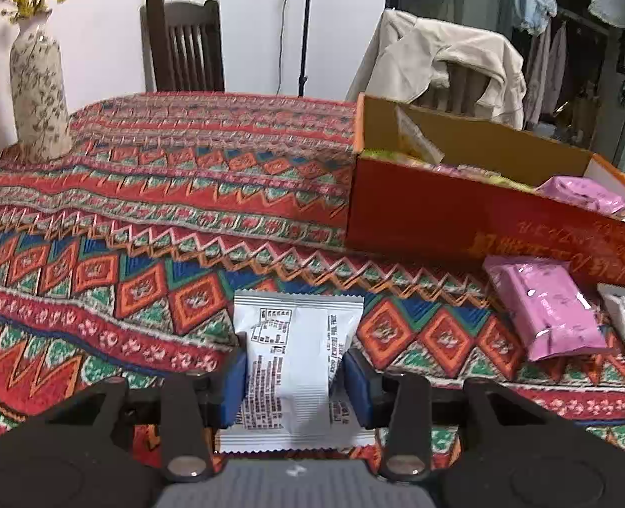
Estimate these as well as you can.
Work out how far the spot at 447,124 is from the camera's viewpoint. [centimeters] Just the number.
40.5
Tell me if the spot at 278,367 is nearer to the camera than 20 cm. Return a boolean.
true
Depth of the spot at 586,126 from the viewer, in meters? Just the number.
2.928
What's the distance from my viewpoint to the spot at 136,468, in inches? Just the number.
2.1
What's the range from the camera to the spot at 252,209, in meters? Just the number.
0.299
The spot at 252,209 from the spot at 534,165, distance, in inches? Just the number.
14.1
